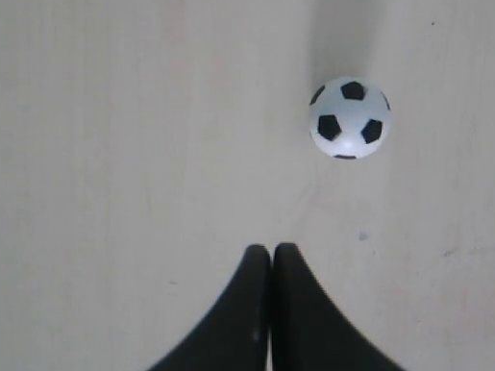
**Question:** Can the hand, opened 0.053 m, get around the ball? Format: JSON
**Answer:** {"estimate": true}

